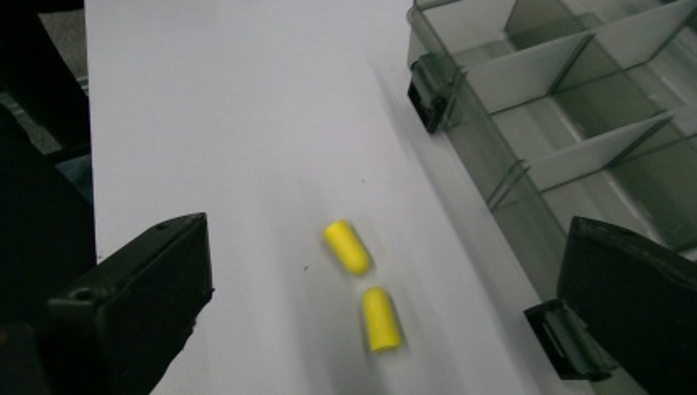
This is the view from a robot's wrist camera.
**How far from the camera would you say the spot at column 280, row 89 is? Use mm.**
~205 millimeters

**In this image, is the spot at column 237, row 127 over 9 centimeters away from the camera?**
Yes

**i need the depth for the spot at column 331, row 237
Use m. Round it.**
~0.16 meters

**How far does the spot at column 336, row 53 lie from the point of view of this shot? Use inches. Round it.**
~8 inches

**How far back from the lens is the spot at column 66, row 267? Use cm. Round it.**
~21 centimeters

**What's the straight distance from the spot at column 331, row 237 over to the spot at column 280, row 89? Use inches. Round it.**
~4 inches

